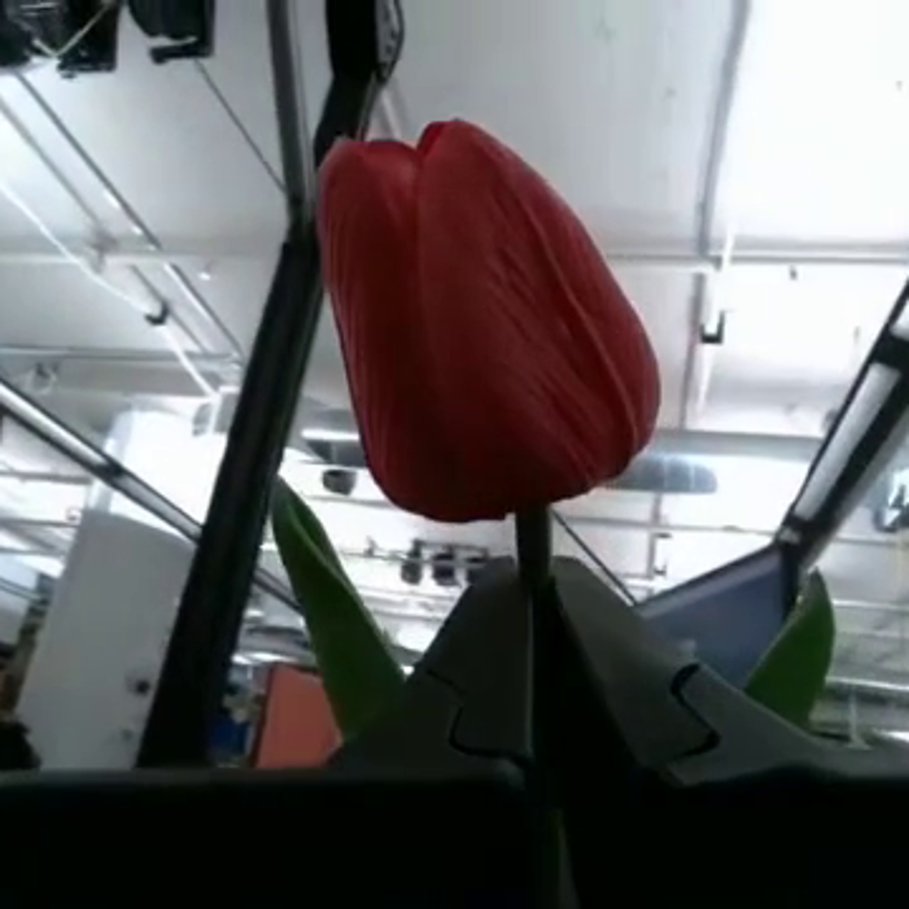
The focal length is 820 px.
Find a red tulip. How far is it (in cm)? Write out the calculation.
Pixel: (498, 349)
Edge pixels: (447, 122), (531, 505)
Size in pixels = √((531 - 447)² + (505 - 122)²) = 392 px
True size ≈ 4.9 cm
Distance from the camera = focal length × true size / size in pixels = 820 × 4.9 / 392 = 10.3 cm
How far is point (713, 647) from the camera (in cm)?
86.8
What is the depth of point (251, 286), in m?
3.141
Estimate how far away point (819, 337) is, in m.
2.932
